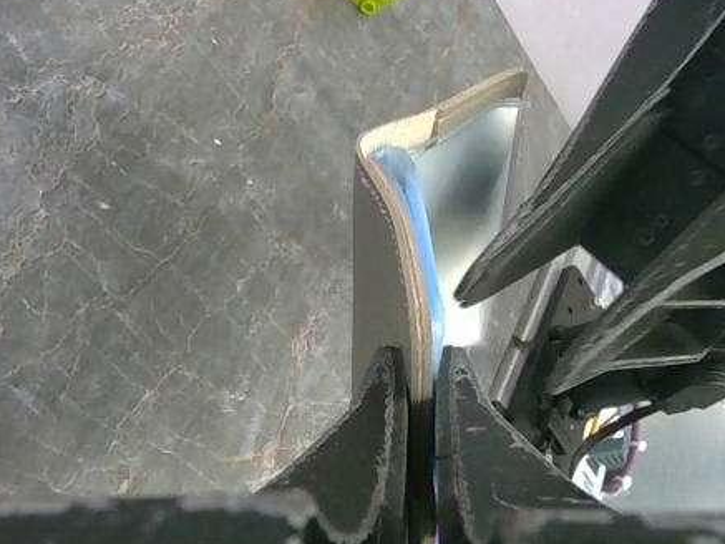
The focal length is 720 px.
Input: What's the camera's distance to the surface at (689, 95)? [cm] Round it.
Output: 21 cm
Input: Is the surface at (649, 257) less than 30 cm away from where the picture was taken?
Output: yes
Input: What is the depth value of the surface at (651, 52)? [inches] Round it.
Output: 8 in
